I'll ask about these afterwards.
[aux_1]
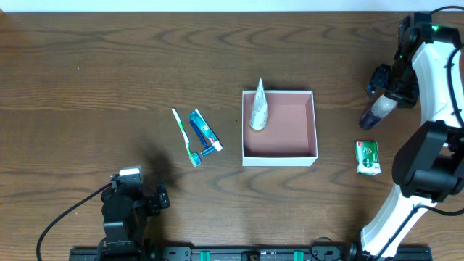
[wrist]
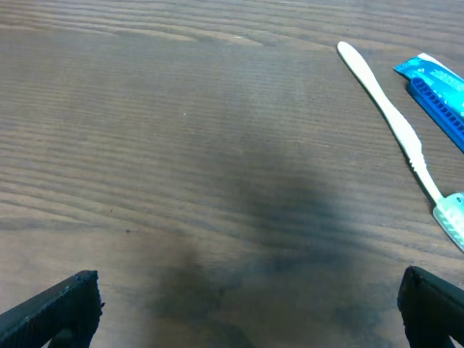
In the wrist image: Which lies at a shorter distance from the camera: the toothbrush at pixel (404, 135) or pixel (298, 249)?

pixel (298, 249)

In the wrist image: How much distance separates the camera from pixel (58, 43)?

11.5 inches

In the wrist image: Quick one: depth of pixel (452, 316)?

2.7 inches

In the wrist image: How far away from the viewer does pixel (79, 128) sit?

9.4 inches

